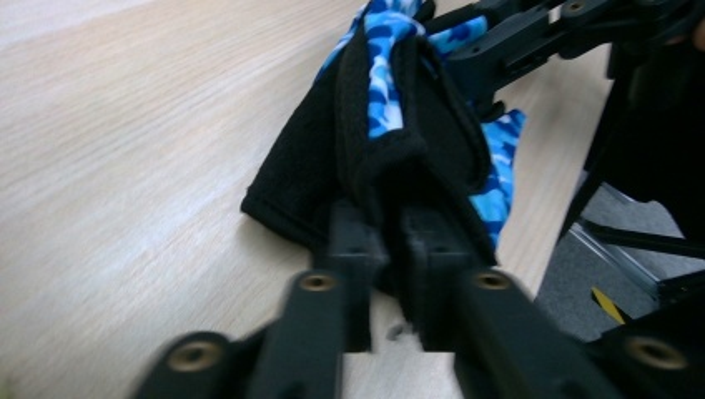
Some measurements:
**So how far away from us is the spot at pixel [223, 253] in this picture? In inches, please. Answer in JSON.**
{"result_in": 4.2}

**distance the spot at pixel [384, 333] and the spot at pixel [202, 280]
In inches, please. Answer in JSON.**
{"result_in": 2.3}

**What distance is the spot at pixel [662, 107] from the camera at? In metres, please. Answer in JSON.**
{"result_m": 0.198}

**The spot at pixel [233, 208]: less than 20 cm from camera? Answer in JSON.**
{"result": true}

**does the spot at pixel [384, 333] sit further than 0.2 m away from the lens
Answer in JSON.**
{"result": false}

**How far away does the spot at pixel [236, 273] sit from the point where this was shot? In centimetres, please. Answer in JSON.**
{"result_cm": 10.6}

